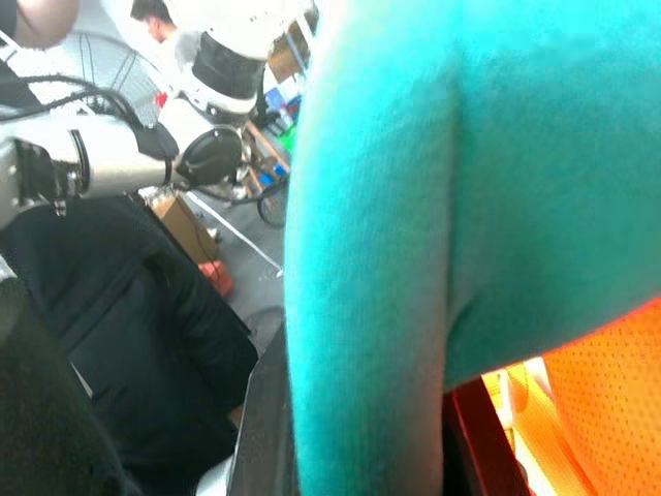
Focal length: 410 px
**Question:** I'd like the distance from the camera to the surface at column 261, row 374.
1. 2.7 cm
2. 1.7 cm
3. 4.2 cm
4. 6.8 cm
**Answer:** 4.

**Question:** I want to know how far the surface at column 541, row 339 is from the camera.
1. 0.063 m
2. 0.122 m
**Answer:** 1.

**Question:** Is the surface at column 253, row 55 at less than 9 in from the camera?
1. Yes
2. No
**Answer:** 2.

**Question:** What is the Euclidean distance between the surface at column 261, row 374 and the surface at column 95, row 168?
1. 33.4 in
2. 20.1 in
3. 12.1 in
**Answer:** 3.

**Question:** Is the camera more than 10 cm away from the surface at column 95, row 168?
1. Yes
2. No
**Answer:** 1.

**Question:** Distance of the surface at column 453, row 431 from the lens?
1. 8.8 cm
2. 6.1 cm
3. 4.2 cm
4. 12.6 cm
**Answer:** 2.

